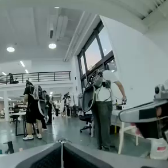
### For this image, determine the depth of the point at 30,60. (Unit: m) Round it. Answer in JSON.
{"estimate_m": 6.3}

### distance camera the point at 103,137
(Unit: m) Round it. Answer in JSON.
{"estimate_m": 1.6}

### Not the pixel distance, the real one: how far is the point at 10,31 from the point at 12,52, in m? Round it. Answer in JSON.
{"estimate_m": 2.1}

